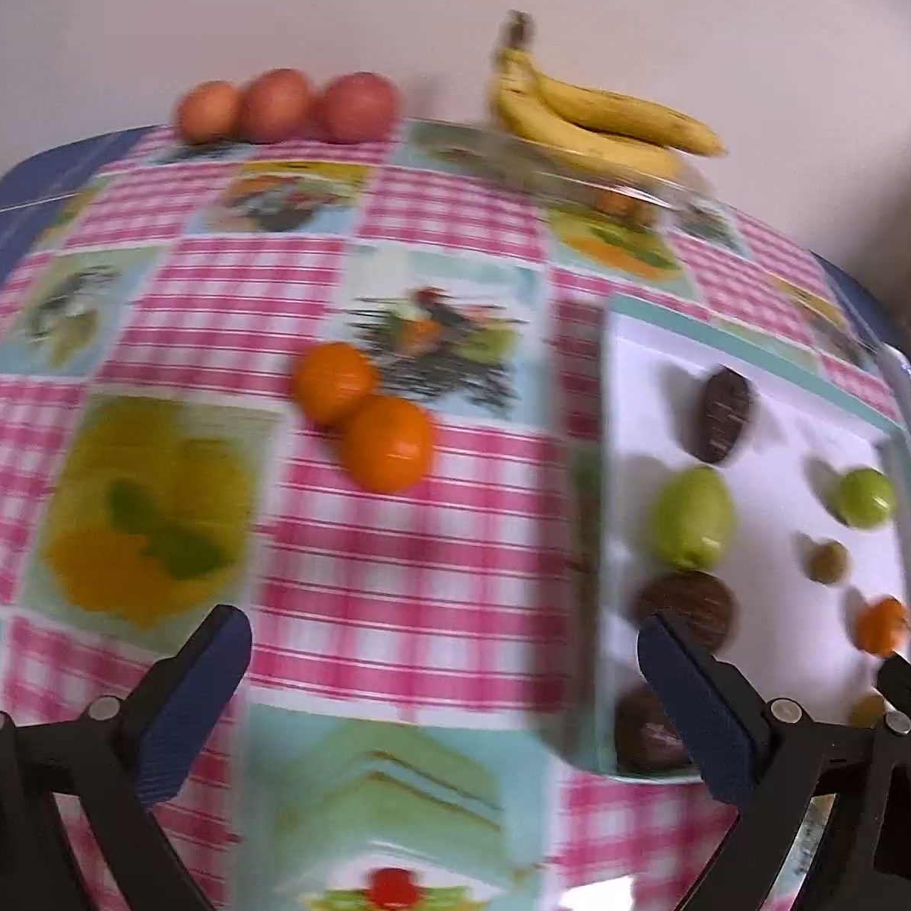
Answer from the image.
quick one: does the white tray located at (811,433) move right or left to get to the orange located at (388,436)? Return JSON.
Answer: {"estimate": "left"}
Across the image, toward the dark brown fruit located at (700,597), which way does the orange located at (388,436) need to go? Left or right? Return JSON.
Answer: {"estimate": "right"}
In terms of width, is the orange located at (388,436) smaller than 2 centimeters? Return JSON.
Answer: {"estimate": false}
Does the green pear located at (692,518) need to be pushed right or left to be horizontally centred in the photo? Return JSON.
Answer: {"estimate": "left"}
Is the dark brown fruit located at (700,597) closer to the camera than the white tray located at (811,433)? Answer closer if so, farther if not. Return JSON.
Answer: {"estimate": "closer"}
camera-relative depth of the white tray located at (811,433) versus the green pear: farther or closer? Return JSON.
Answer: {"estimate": "farther"}
